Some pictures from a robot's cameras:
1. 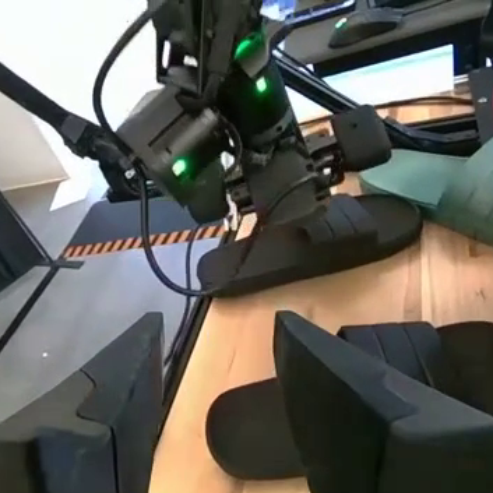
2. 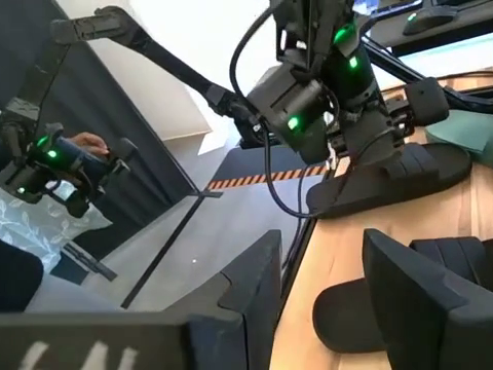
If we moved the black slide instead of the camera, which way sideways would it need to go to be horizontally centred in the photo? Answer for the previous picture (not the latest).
left
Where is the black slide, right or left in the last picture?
right
